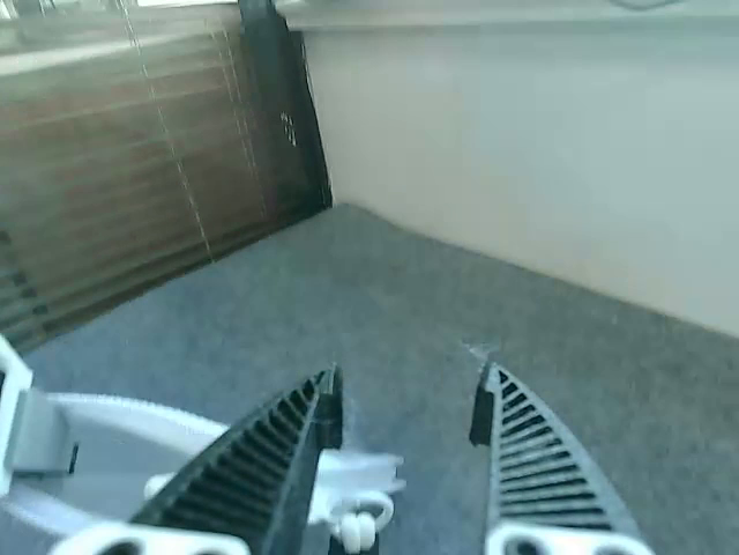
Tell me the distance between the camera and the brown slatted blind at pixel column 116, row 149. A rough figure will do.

Maybe 586mm.

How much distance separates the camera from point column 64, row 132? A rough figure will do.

Depth: 548mm.

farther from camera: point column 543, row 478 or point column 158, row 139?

That would be point column 158, row 139.

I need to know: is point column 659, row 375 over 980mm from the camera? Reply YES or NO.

NO

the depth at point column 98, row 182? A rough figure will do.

It's roughly 583mm from the lens.

